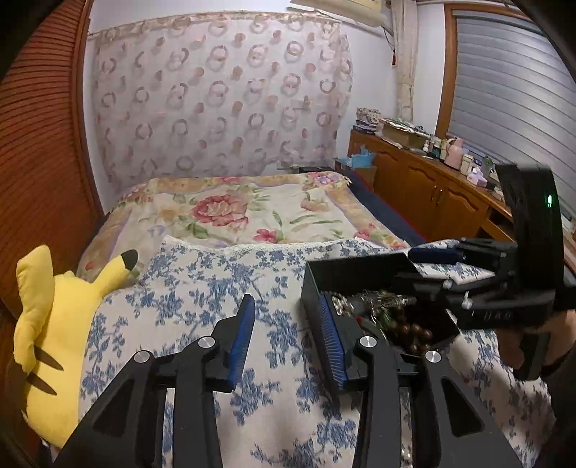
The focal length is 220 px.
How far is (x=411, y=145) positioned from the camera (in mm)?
1418

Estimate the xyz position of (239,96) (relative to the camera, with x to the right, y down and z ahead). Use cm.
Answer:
(-39.7, -122.5, 150.0)

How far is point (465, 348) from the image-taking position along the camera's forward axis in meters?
0.191

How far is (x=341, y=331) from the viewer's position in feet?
0.288

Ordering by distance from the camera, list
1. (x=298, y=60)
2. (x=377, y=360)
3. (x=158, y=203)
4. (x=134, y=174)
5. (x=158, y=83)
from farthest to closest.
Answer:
1. (x=134, y=174)
2. (x=298, y=60)
3. (x=158, y=83)
4. (x=158, y=203)
5. (x=377, y=360)

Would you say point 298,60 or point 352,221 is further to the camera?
point 298,60

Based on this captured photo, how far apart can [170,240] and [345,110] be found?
1.960 meters

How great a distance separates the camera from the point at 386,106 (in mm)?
1807

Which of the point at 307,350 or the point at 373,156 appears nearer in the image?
the point at 307,350

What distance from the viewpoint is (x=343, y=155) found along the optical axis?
6.991ft

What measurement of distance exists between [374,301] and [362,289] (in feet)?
0.097

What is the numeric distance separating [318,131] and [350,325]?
2101mm

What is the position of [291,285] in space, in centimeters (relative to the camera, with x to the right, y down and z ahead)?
(0.5, 5.1, 27.3)

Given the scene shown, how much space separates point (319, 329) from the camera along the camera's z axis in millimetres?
197

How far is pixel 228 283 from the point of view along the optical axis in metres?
0.265

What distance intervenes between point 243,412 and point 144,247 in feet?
2.305

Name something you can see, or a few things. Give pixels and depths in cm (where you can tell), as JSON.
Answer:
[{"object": "box", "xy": [360, 270], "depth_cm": 24.6}, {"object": "yellow plush toy", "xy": [54, 324]}, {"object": "wooden cabinet", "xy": [432, 191], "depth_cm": 126.4}, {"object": "flowered bedspread", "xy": [234, 212], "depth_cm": 94.8}]

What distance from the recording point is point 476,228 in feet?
3.184
